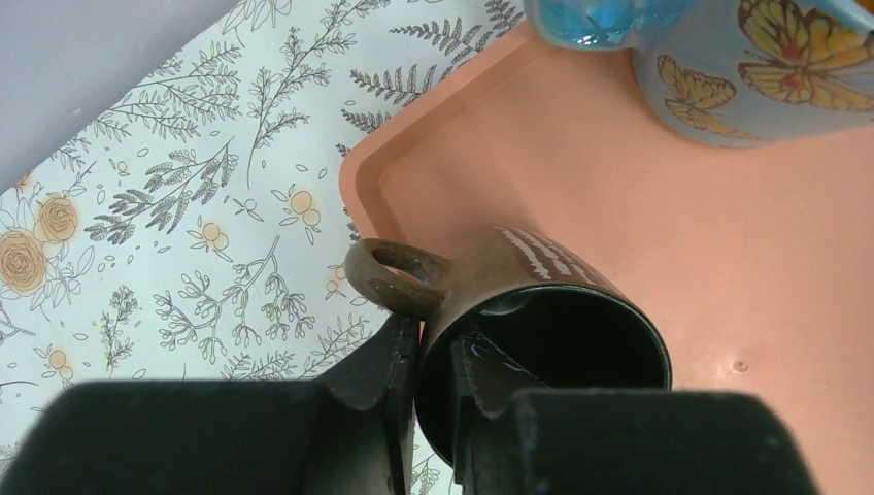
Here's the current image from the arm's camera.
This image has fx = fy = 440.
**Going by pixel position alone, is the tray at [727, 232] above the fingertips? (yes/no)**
Yes

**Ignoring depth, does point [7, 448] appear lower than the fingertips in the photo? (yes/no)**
Yes

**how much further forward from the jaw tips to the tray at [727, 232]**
4.6 cm

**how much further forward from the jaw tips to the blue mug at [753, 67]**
2.3 cm

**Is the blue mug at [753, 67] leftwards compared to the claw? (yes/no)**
No

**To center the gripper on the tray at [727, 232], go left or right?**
Right

